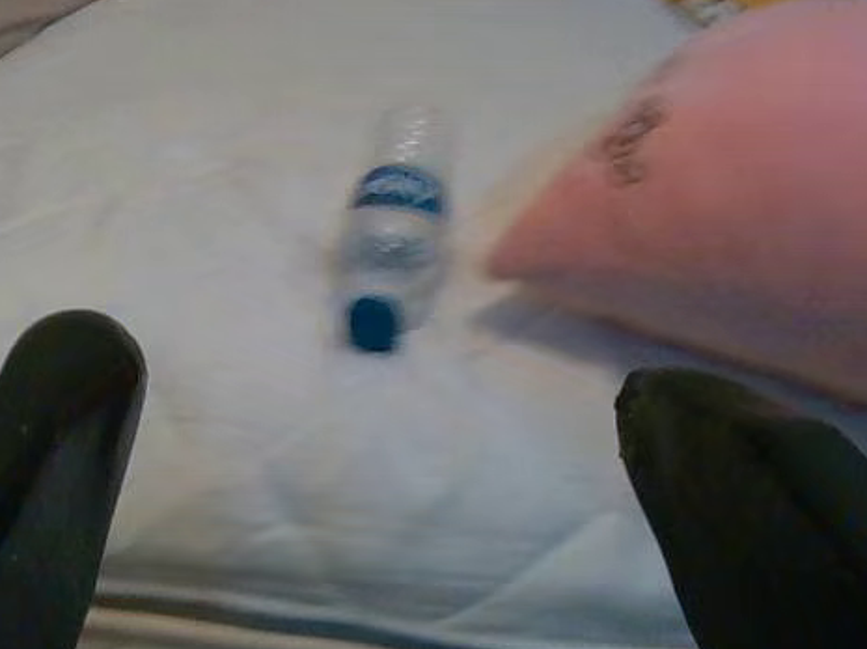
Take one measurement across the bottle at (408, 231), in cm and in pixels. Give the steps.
Actual span ~ 5.8 cm
Endpoints: (342, 227), (446, 234)
Apparent span = sqrt((446 - 342)**2 + (234 - 227)**2) = 104 px
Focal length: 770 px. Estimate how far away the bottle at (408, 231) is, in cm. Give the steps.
Distance from the camera = focal length * actual span / apparent span = 770 * 5.8 / 104 = 42.9 cm
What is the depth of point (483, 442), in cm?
35.0
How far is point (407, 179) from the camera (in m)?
0.431
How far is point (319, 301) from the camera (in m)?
0.421
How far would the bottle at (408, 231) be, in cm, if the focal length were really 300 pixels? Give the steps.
Distance from the camera = focal length * actual span / apparent span = 300 * 5.8 / 104 = 16.7 cm
